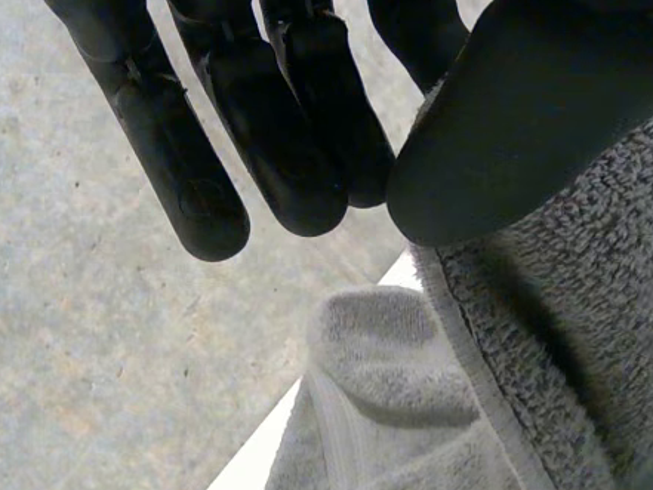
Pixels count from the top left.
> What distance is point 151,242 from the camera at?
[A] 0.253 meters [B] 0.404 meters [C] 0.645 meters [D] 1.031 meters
[C]
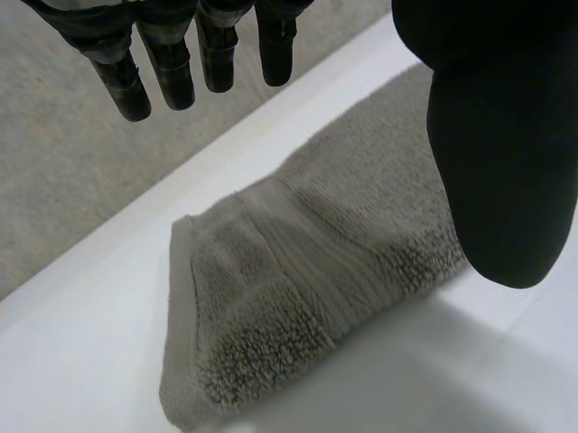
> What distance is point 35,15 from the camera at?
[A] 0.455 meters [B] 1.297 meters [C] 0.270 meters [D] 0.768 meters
[A]
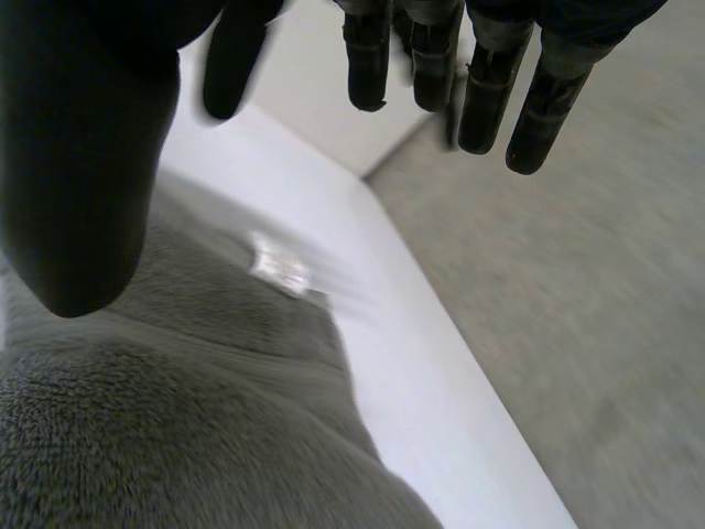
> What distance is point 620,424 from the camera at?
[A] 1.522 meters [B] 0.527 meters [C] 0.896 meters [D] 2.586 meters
[B]
